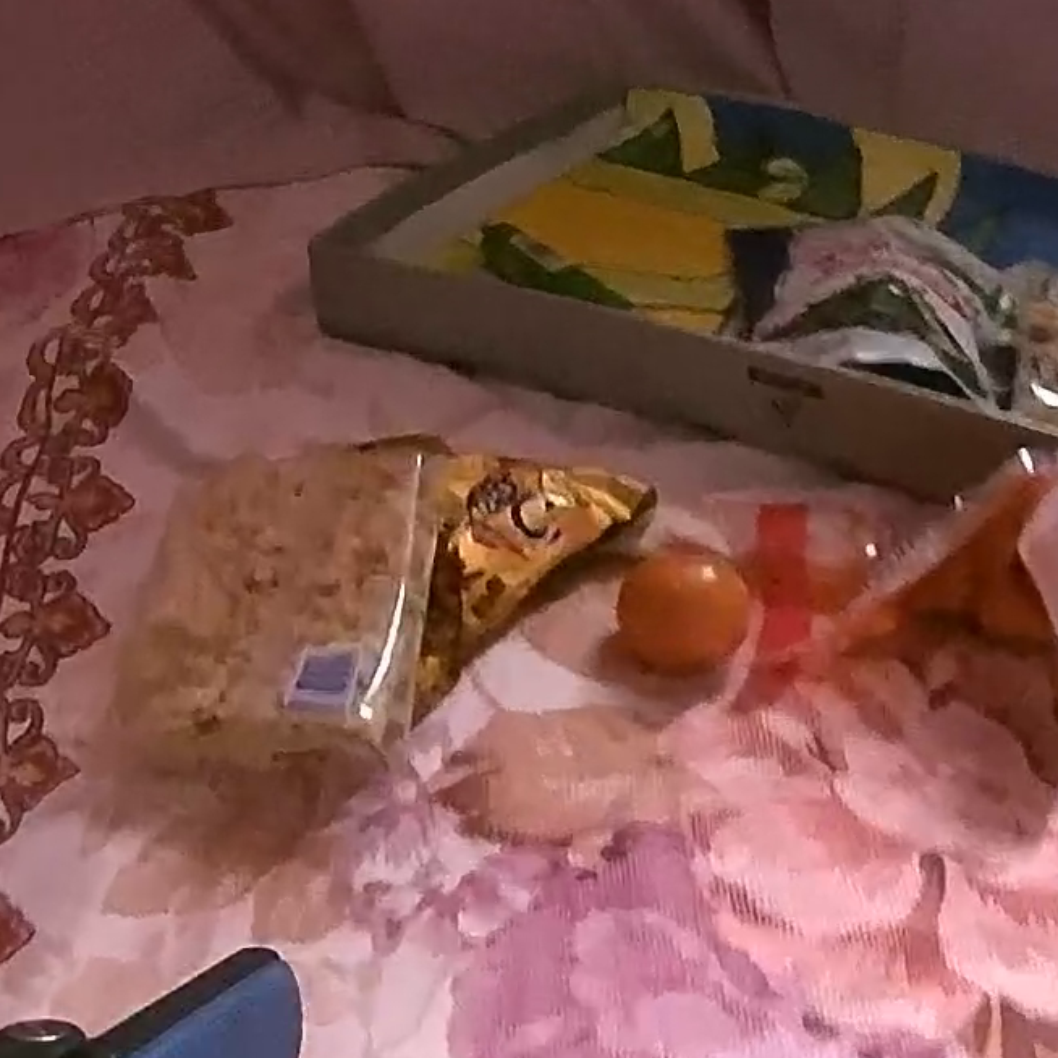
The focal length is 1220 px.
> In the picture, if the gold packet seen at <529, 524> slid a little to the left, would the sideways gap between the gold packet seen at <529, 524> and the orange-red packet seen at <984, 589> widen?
Yes
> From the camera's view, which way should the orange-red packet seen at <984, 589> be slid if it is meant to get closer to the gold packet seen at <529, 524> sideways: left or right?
Left
